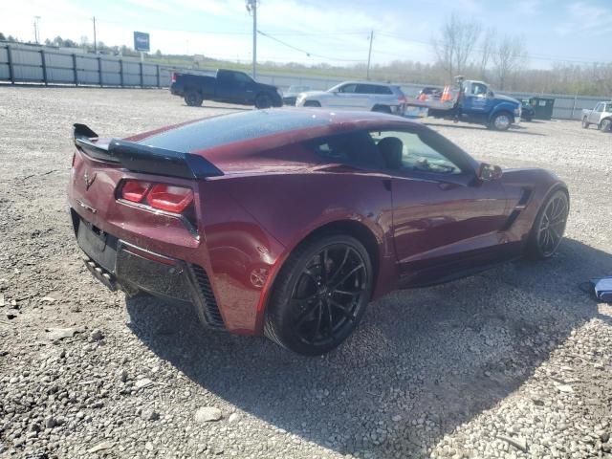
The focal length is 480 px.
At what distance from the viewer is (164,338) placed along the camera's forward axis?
2932 mm

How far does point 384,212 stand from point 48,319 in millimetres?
2226

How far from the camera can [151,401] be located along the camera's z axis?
2.39 metres

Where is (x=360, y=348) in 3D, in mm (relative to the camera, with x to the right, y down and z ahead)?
(346, 748, 2998)

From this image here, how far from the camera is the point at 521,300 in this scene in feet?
12.4

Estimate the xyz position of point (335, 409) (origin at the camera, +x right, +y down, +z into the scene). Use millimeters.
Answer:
(149, 919, 2434)

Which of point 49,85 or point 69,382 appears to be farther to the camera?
point 49,85

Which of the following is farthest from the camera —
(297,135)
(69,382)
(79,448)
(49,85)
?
(49,85)

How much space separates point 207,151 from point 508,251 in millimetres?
2791

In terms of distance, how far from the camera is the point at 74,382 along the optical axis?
246 cm

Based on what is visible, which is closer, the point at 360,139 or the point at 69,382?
the point at 69,382

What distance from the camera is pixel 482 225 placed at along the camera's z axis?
3771 millimetres

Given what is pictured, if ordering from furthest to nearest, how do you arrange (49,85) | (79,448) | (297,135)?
(49,85) > (297,135) > (79,448)

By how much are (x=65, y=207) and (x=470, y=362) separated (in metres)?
4.35

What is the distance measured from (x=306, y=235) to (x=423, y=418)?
3.60 feet

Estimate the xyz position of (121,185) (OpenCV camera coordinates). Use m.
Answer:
(-0.99, -0.24, 2.58)

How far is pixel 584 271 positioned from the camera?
447 centimetres

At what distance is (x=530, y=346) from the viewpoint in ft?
10.2

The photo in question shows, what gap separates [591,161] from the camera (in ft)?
40.6

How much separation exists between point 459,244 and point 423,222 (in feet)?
1.74

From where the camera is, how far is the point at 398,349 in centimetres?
300

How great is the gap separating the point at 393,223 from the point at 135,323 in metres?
1.78

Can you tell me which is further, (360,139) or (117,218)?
(360,139)
